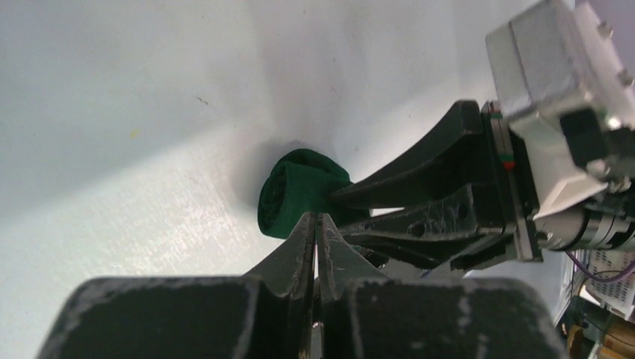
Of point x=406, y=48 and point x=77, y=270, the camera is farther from point x=406, y=48.
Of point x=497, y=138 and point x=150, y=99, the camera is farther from point x=150, y=99.
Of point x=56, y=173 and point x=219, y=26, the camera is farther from point x=219, y=26.
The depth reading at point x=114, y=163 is 7 in.
